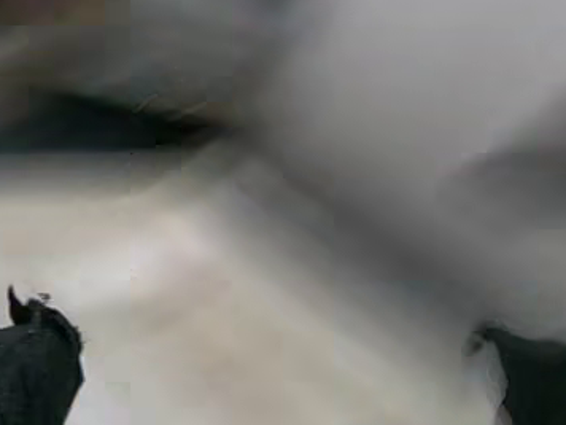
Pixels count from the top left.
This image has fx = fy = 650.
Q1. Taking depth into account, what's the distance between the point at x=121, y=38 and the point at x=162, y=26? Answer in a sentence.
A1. The Euclidean distance from the point at x=121, y=38 to the point at x=162, y=26 measures 5.5 centimetres.

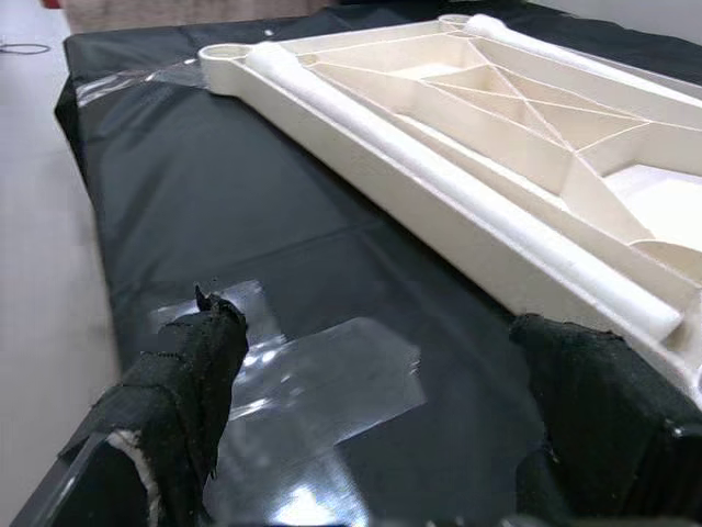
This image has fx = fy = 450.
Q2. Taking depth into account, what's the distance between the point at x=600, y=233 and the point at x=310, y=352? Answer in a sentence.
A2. The Euclidean distance from the point at x=600, y=233 to the point at x=310, y=352 measures 16.1 centimetres.

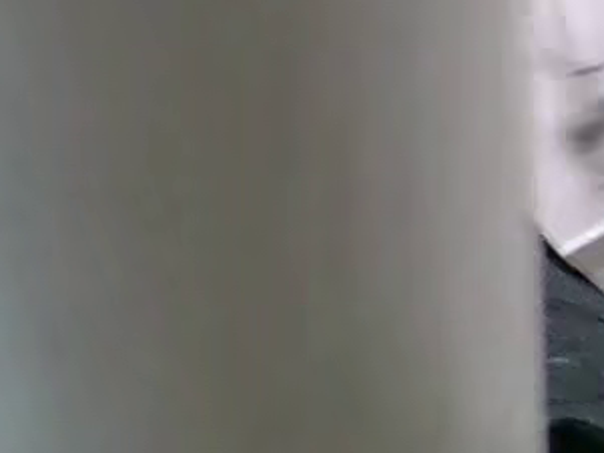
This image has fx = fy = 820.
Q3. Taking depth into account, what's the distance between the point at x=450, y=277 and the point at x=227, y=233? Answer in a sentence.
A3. The Euclidean distance from the point at x=450, y=277 to the point at x=227, y=233 measures 1.6 centimetres.

